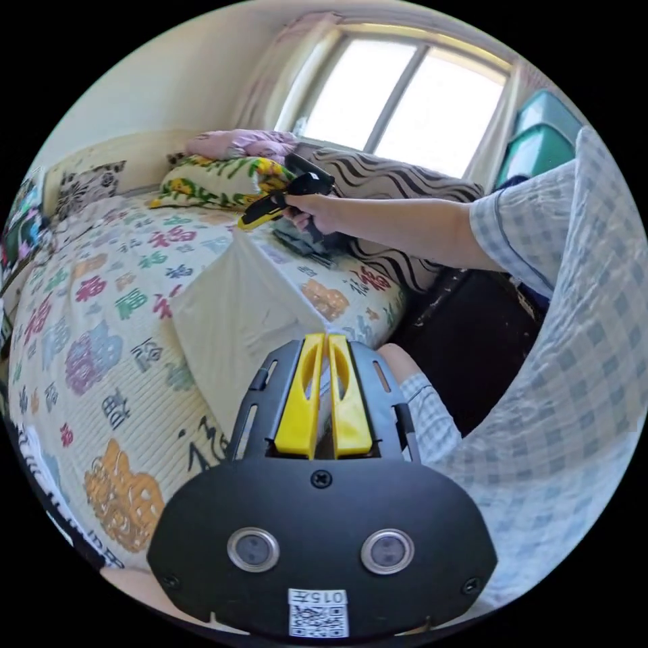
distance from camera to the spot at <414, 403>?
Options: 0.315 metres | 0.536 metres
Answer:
0.315 metres
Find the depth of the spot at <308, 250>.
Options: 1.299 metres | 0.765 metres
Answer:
0.765 metres
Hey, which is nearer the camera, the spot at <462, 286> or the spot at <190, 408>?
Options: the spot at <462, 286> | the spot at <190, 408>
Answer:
the spot at <190, 408>
